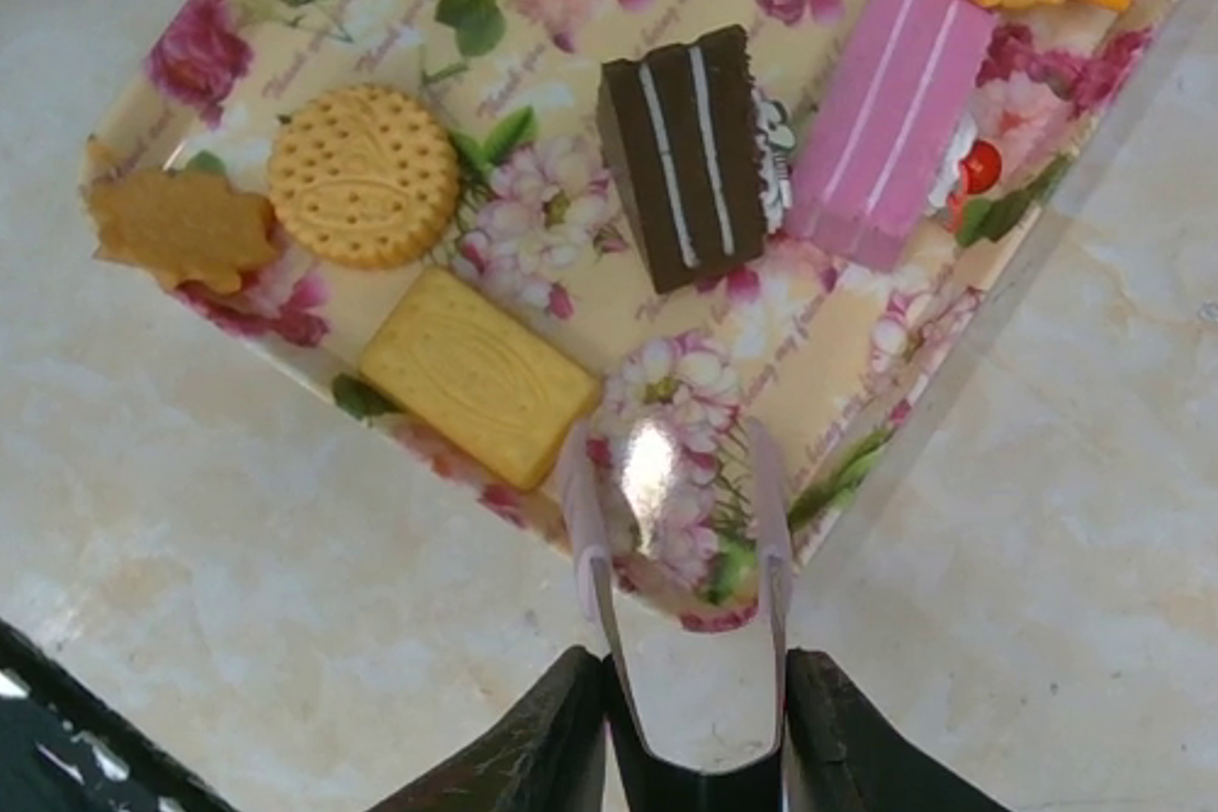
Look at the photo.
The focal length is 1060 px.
[request] Tell me the distance from the camera to the brown snack located at x=361, y=151.
1. 12.3 cm
2. 26.8 cm
3. 5.6 cm
[reply] 2
[request] Set the gripper width for the brown snack located at x=361, y=151: how wide is it?
1. 4.9 cm
2. 0.8 cm
3. 2.7 cm
4. 1.4 cm
[reply] 1
[request] Quick check: width of the chocolate slice?
1. 3.3 cm
2. 7.3 cm
3. 16.1 cm
4. 1.5 cm
[reply] 1
[request] Where along the depth axis is the chocolate slice, counting from the camera?
1. 31.7 cm
2. 10.4 cm
3. 15.1 cm
4. 21.9 cm
[reply] 4
